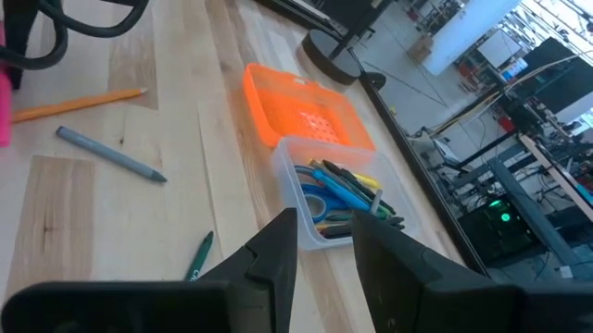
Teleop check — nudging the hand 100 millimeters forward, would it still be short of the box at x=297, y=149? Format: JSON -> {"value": true}
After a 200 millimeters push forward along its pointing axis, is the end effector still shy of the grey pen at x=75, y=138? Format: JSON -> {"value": false}
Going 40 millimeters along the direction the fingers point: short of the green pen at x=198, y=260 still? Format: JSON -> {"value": true}
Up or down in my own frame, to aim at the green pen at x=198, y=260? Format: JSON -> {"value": "down"}
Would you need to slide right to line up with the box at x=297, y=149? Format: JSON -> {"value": false}
